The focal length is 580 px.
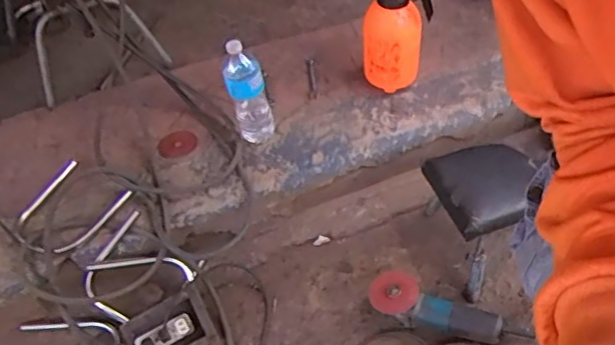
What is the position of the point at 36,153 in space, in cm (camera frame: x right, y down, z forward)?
(-60.3, -4.1, 137.0)

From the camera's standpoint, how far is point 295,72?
4.803 ft

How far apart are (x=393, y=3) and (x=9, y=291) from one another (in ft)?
3.15

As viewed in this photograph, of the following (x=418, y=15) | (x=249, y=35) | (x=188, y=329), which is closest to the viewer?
(x=188, y=329)

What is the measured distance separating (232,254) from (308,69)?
0.52 m

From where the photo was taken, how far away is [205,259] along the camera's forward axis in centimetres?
120.1

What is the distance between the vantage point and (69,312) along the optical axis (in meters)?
1.15

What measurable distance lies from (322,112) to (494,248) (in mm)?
502

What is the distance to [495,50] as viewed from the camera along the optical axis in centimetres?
145.3

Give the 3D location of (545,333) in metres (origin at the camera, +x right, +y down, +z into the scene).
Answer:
(0.125, 0.085, 0.289)

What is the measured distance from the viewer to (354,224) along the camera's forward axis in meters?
1.30

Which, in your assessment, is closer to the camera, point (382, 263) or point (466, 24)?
point (382, 263)

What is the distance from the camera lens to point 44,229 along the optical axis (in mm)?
1198

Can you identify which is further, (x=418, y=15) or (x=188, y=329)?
(x=418, y=15)

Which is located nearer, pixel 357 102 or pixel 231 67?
pixel 231 67

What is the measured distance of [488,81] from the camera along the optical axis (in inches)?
54.18

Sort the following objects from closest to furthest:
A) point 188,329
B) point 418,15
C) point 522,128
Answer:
point 188,329, point 418,15, point 522,128

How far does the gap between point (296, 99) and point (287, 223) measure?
1.007 feet

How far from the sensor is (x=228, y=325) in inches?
46.89

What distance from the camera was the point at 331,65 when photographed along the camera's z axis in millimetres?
1472

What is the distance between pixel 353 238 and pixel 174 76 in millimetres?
618

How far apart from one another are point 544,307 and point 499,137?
1.18 meters

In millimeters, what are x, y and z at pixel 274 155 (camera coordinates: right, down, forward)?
(-68, -37, 1297)
